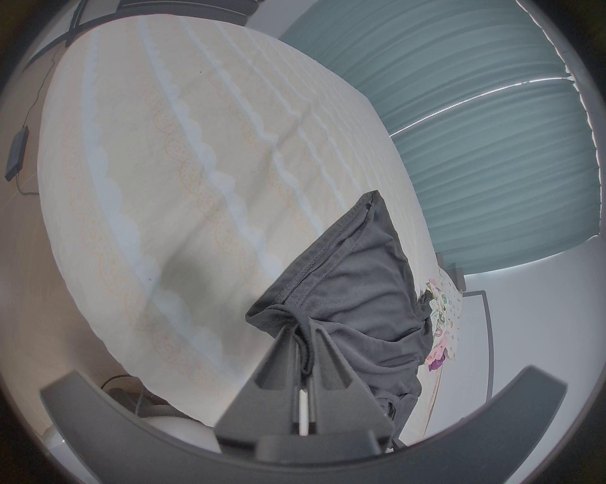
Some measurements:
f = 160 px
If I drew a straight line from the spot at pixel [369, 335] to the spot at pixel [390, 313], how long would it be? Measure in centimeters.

8.9

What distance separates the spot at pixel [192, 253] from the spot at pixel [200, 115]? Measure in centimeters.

12.4

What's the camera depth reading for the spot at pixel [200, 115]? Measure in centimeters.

11.0

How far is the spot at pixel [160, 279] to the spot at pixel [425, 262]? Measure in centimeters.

94.2

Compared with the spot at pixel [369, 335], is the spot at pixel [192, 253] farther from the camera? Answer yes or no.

No

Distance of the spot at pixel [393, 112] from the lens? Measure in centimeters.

106.3

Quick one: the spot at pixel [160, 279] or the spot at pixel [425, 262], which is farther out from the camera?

spot at pixel [425, 262]

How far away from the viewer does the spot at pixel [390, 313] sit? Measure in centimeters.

26.7

